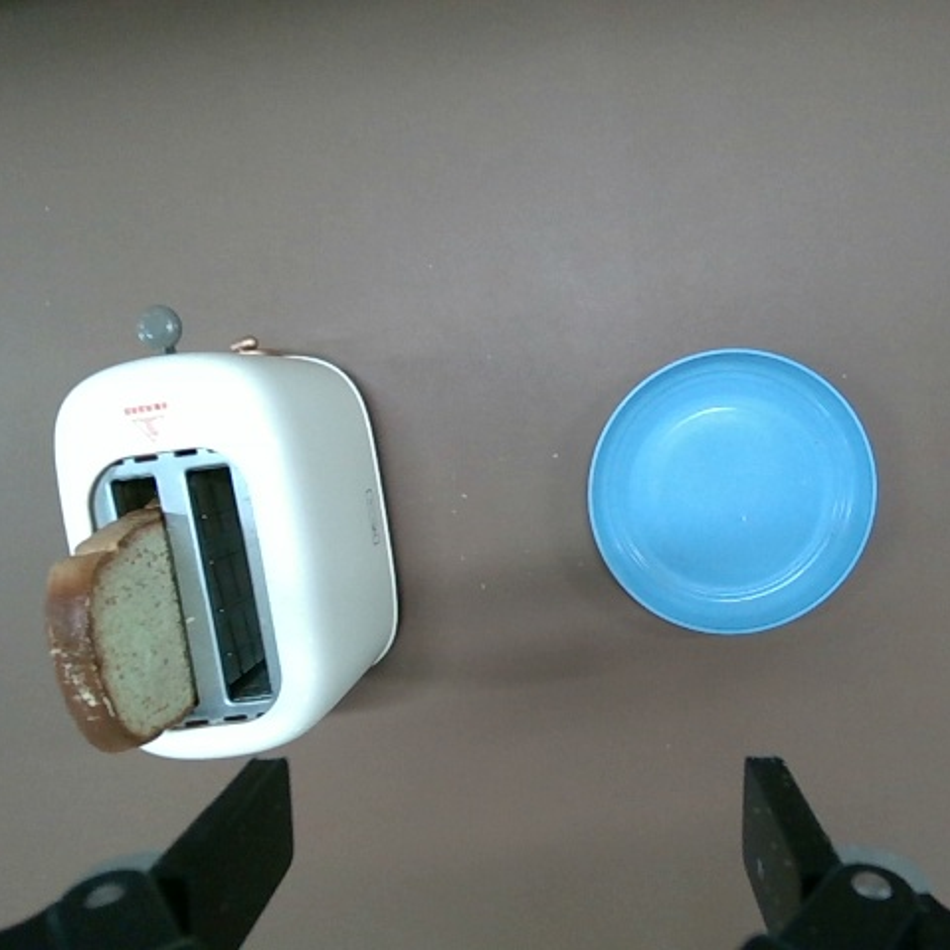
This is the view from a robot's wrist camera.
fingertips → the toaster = 29.5 cm
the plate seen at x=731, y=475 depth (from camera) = 54.5 cm
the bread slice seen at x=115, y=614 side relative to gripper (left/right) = left
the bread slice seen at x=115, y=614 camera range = 35.7 cm
